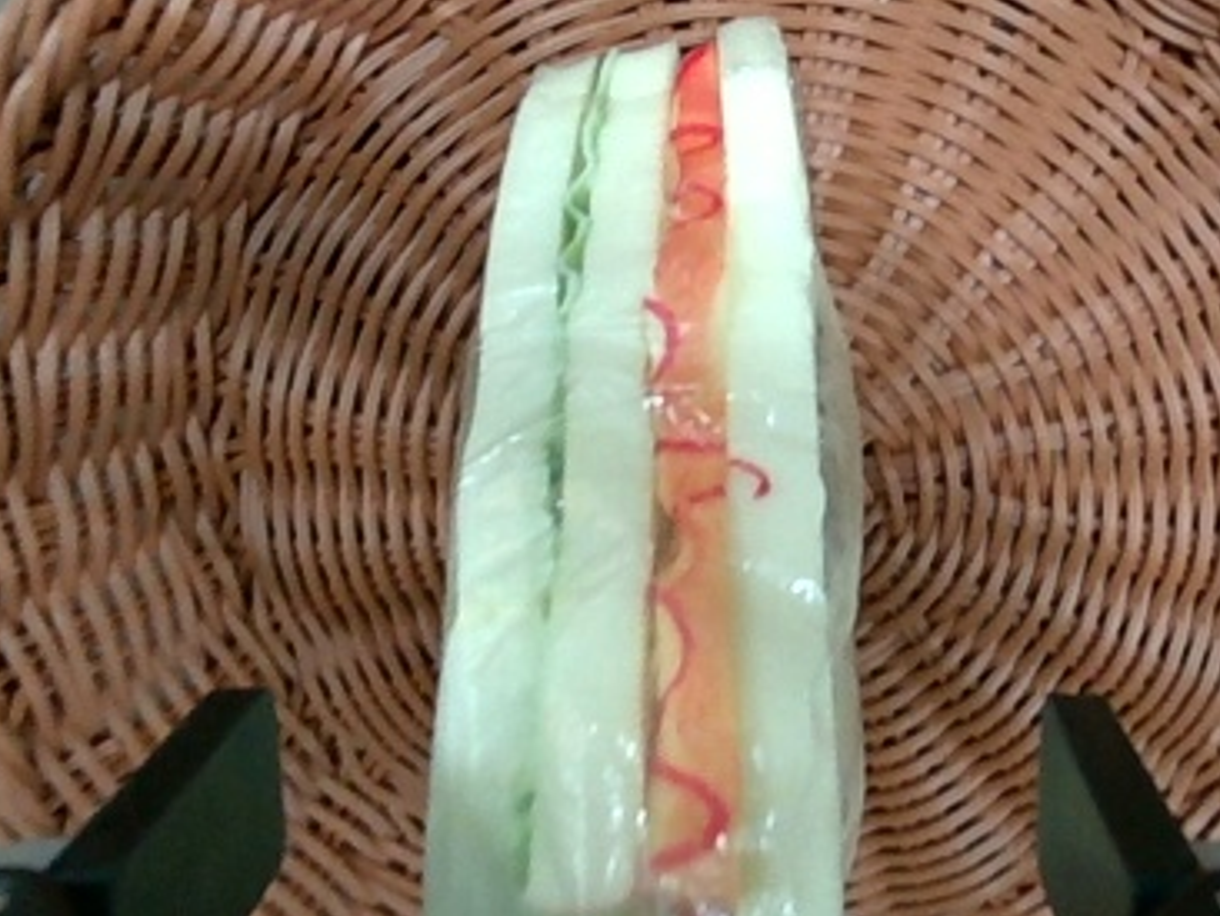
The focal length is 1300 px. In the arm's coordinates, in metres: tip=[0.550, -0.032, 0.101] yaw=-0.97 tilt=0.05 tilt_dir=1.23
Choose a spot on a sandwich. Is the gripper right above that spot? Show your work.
Sandwich: pixel (661, 584)
Spot straight below the gripper: (669, 714)
Gap right in the image ≈ -0.001 m
Gap up in the image ≈ 0.018 m
Image right, in the arm's axes = (cos(yaw), sin(yaw)) = (cos(-0.97), sin(-0.97)) = (0.565, -0.825)
Image up, in the arm's axes = (-sin(yaw), cos(yaw)) = (0.825, 0.565)
Move = gap right × image right + gap up × image up = -0.001 × (0.565, -0.825) + 0.018 × (0.825, 0.565) = (0.014, 0.011) m
New position = tip + move = (0.550, -0.032) + (0.014, 0.011) = (0.564, -0.021) m
Length of the move = √(0.014² + 0.011²) = 0.018 m
Lined up (within 0.02 m)? 0.018 < 0.02, so yes
